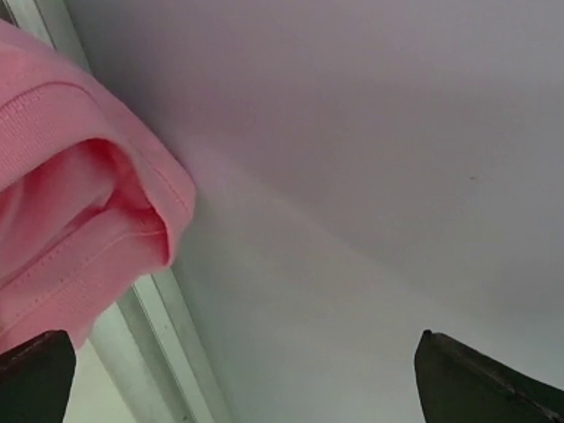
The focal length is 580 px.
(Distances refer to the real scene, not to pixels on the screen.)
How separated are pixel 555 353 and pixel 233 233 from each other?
0.115 m

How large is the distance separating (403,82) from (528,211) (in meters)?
0.040

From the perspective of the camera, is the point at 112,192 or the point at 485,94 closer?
the point at 485,94

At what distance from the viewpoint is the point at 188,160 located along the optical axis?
8.32 inches

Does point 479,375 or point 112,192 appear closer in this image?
point 479,375

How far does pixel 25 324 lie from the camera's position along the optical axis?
0.159m

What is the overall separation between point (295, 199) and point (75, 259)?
6.9 centimetres

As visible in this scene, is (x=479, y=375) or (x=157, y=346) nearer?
(x=479, y=375)

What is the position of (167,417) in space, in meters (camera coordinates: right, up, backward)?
(-0.056, -0.101, -0.271)

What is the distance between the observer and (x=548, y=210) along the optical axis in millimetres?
125

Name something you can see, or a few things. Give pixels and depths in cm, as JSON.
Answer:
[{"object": "metal rail", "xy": [170, 397], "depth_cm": 27.2}]

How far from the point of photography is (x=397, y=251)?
162 mm

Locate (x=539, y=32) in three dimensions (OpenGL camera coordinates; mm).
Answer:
(46, 32, -111)

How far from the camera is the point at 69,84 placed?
0.153 m

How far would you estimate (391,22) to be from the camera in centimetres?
13.1

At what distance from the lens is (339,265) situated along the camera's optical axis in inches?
7.19

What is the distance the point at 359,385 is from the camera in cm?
20.9

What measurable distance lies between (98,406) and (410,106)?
6.78 inches
